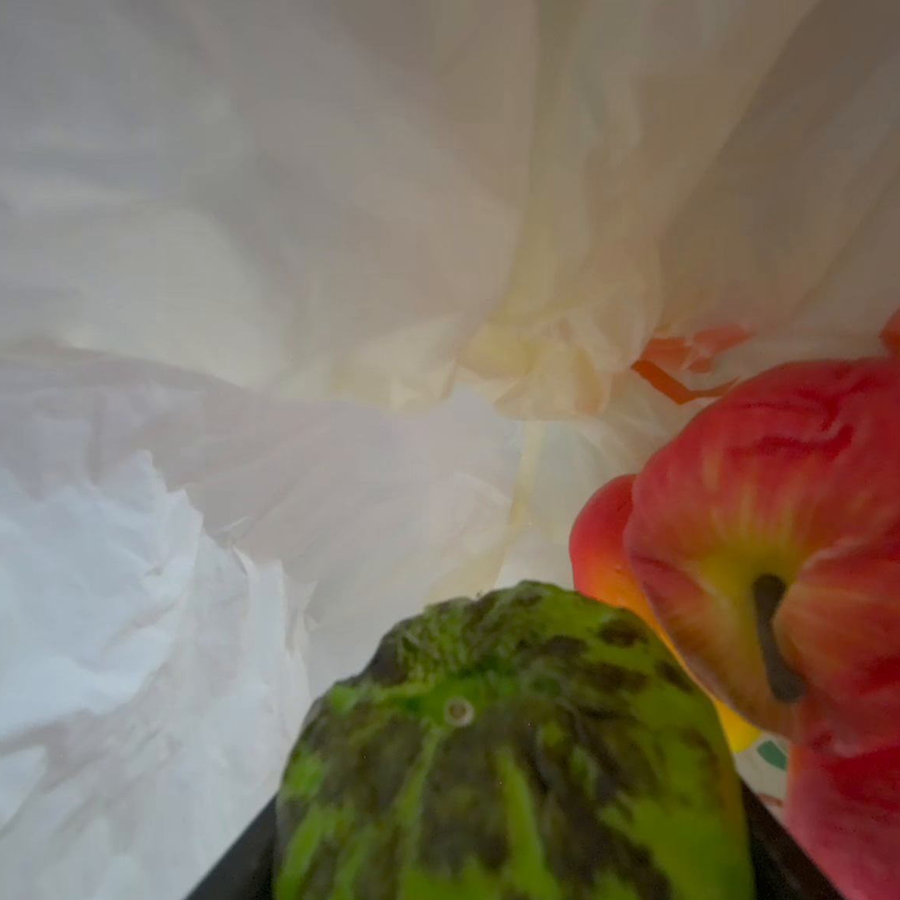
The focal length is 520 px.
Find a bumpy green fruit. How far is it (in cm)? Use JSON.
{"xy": [510, 784], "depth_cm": 6.1}
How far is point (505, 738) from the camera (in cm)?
6.5
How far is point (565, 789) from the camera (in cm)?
6.0
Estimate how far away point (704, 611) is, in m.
0.095
